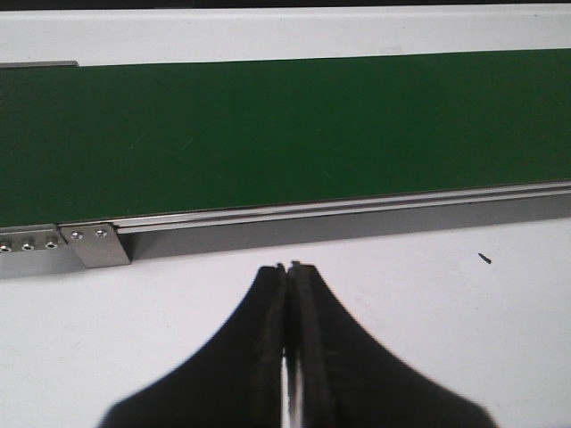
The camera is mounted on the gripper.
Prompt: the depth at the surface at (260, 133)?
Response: 34.9 cm.

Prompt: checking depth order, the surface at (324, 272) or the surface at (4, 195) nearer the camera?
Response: The surface at (4, 195).

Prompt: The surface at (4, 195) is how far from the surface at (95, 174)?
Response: 6.0 cm.

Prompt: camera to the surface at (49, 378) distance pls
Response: 30.6 cm.

